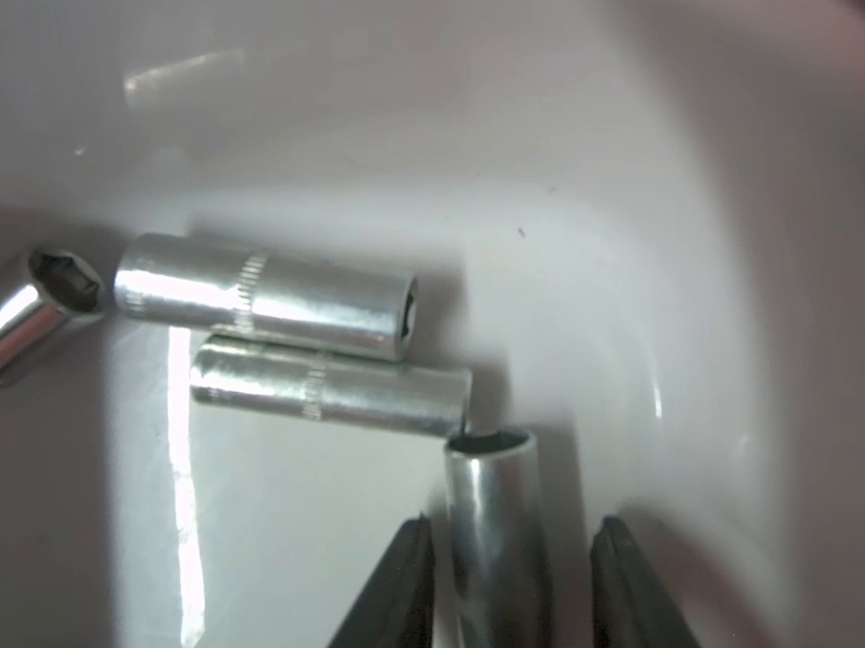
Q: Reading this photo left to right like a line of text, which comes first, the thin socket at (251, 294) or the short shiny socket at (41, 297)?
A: The short shiny socket.
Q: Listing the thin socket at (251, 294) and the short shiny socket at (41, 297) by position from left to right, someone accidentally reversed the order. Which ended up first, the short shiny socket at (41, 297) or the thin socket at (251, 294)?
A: The thin socket.
